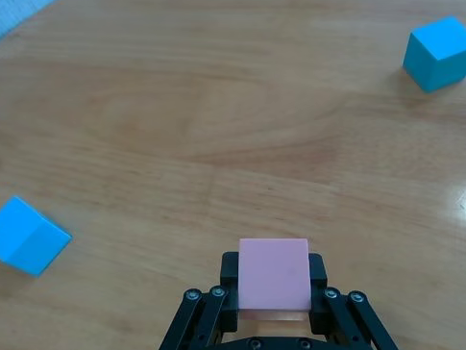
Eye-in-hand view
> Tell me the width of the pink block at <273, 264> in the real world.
I'd say 29 mm.
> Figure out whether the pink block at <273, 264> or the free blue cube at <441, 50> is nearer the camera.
The pink block, by the look of it.
